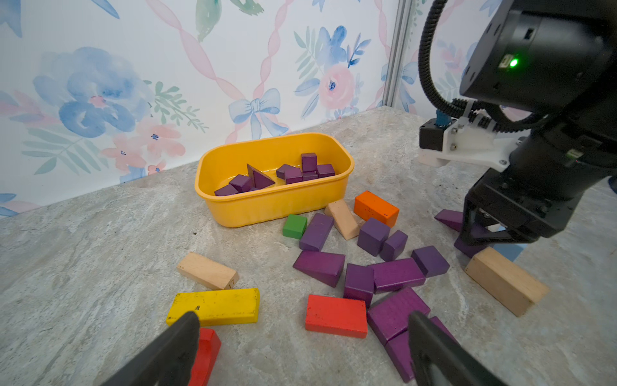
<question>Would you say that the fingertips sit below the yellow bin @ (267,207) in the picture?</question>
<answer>Yes</answer>
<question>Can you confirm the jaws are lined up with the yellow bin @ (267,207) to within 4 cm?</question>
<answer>No</answer>
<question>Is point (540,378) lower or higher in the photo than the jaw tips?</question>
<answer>Lower</answer>
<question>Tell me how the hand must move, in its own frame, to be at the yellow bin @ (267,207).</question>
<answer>Left by 5.4 cm, down by 6.8 cm and forward by 21.1 cm</answer>
